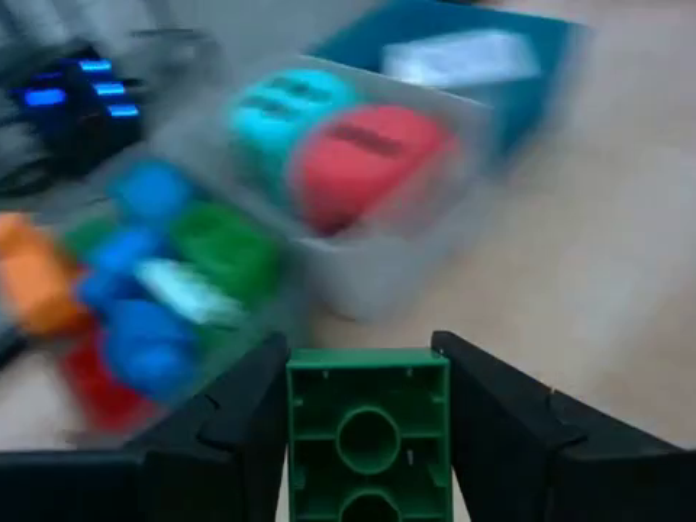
1. For the log: distance between the spot at (598, 300) and the green brick at (367, 437)? Answer in centimetres.
23.5 centimetres
2. What's the distance to the green brick at (367, 437) from the camera position? Answer in centimetres.
9.0 centimetres
3. From the camera, how far is the spot at (325, 329)? Answer in centimetres.
29.9 centimetres
4. Of the two, the spot at (358, 238) and the spot at (190, 55), which is closest to the camera?
the spot at (358, 238)
